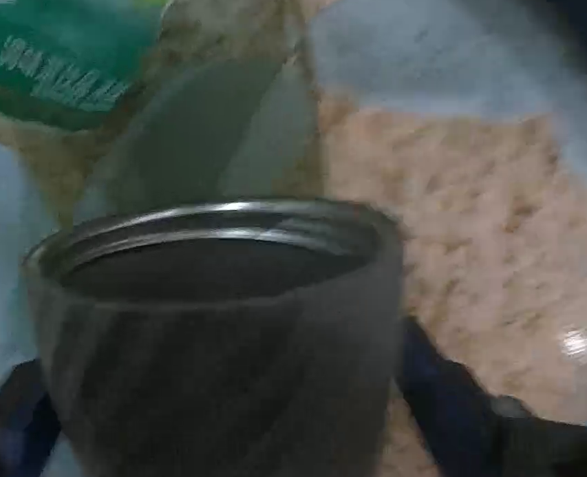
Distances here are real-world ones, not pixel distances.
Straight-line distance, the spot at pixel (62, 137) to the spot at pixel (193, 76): 0.036 m.
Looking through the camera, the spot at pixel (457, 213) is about 0.098 m away.
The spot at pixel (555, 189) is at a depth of 0.097 m.
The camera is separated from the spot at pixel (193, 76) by 0.088 m.
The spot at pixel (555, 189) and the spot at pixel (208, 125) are 0.091 m apart.
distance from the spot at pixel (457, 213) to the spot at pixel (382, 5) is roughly 0.052 m
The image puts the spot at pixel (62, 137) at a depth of 0.090 m.
